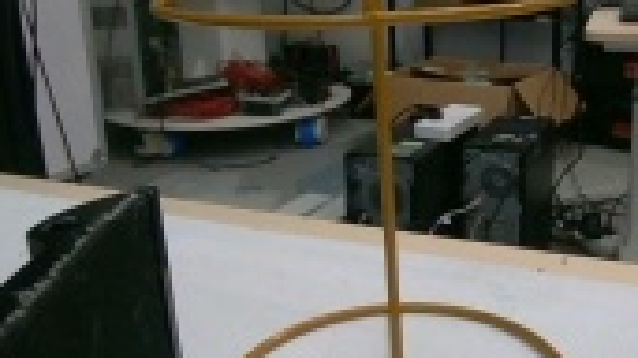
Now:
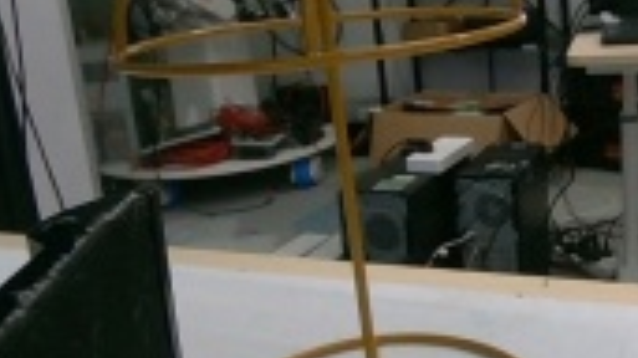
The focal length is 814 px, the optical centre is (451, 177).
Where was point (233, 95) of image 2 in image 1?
[241, 49]
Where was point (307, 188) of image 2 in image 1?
[311, 147]
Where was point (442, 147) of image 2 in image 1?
[451, 115]
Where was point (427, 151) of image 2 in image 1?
[435, 118]
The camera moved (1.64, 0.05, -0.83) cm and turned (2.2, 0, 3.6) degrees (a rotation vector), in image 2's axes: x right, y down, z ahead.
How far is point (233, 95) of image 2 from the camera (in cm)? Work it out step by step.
In image 1: (241, 49)
Lens distortion: small
Without the rotation = (241, 49) rotated by (-2.2, 0, -3.6) degrees = (235, 94)
Disparity in x = 235 - 233 = 2 px, too small to triangulate
Depth by eye: about 330.8 cm
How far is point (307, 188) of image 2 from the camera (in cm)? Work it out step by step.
In image 1: (311, 147)
Lens distortion: small
Without the rotation = (311, 147) rotated by (-2.2, 0, -3.6) degrees = (310, 187)
Disparity in x = 310 - 307 = 3 px, too small to triangulate
Depth by eye: about 311.9 cm
